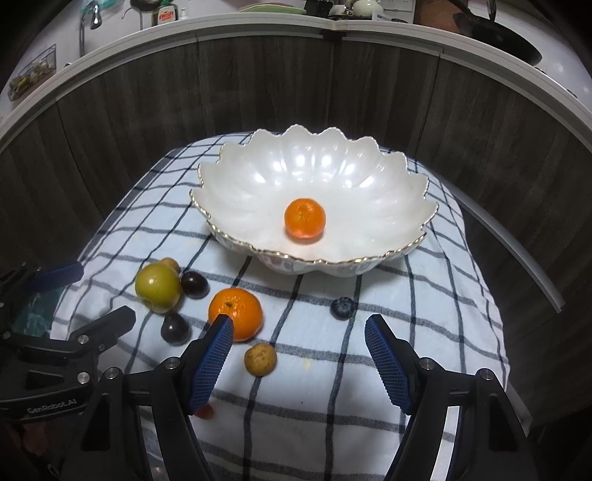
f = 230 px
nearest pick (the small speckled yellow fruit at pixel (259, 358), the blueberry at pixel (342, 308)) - The small speckled yellow fruit
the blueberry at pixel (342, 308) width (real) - 23 millimeters
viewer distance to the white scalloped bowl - 298 millimeters
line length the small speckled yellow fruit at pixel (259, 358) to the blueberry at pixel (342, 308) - 84 millimeters
